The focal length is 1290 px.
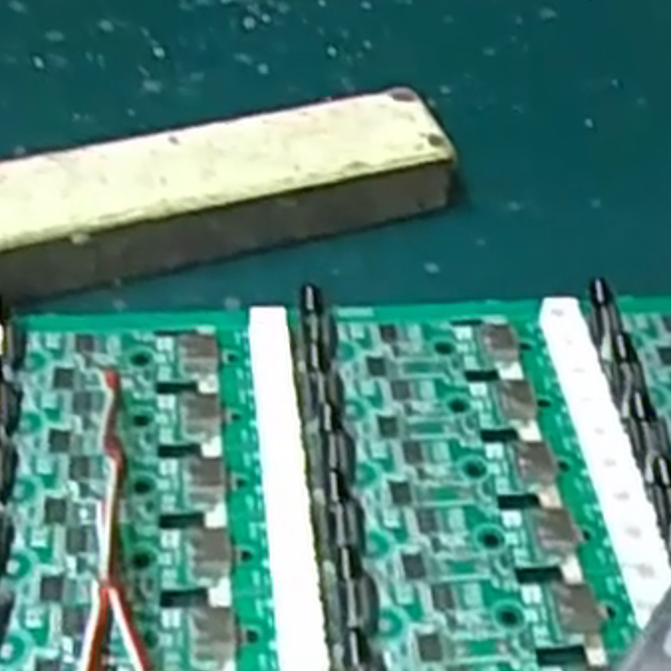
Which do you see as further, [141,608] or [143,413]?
[143,413]

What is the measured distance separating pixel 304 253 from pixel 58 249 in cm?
5.6

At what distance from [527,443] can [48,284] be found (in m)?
0.105

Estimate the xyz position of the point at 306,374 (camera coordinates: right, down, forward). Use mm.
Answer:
(-6, 8, 263)

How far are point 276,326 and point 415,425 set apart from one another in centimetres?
3.6

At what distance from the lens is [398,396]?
263mm

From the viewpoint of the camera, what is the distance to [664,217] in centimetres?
31.4

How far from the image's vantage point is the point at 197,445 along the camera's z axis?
252mm

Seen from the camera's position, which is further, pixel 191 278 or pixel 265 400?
pixel 191 278

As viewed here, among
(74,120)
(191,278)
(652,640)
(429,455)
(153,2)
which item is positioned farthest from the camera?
(153,2)

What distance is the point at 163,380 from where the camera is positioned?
26.2 centimetres

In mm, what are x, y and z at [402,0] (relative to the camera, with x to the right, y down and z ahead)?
(19, -97, 368)

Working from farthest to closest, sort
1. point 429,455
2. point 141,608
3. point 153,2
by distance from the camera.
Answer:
1. point 153,2
2. point 429,455
3. point 141,608

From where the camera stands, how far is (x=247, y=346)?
27.0 cm

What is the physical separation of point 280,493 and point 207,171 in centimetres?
8.0

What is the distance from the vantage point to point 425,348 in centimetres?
27.3

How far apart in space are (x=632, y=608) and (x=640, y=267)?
0.093 metres

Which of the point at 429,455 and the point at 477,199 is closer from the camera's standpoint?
the point at 429,455

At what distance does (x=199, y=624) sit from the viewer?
0.221 metres

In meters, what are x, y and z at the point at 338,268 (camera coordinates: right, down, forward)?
(0.001, -0.015, 0.293)

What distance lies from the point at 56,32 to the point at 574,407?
0.582 ft

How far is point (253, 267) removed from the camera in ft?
0.956

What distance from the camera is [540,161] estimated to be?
32.2 centimetres
